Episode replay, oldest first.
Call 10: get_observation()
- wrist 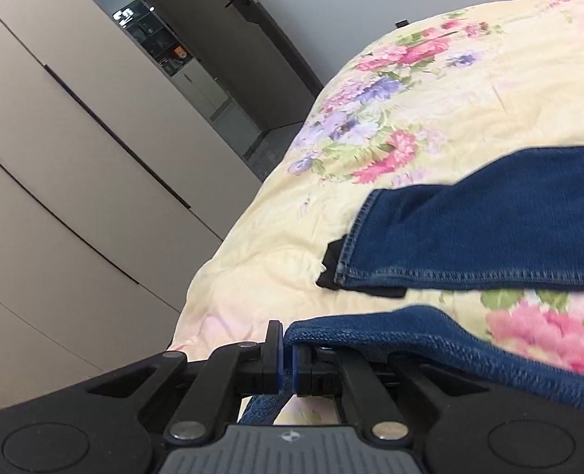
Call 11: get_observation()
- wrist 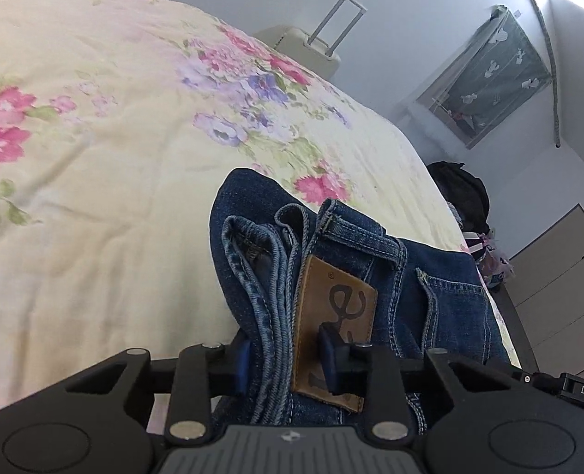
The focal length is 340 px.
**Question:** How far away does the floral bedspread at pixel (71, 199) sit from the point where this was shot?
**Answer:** Looks like 26.1 centimetres.

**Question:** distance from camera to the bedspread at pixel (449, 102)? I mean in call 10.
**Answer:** Looks like 53.9 centimetres.

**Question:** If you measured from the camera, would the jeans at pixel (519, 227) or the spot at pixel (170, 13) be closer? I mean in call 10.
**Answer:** The jeans at pixel (519, 227) is nearer the lens.

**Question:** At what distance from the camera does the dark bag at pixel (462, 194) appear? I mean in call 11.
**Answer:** Depth: 253.4 centimetres.

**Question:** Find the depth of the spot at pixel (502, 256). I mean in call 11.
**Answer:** The camera is 257.4 centimetres from the spot at pixel (502, 256).

